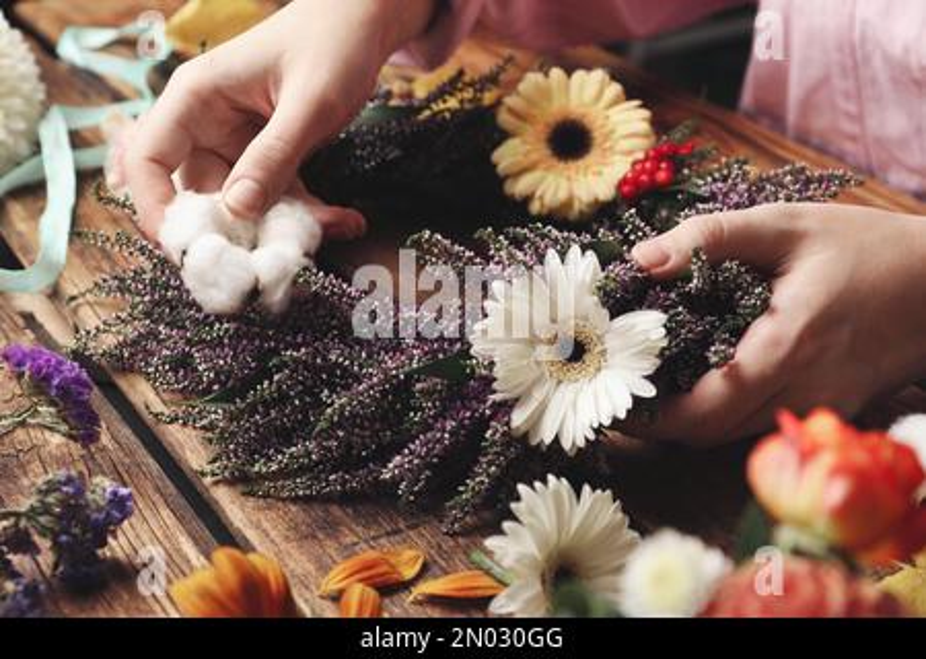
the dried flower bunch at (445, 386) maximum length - 14 in
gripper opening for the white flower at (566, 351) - 3 in
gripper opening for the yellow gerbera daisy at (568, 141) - 3 in
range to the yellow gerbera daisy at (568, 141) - 38 in
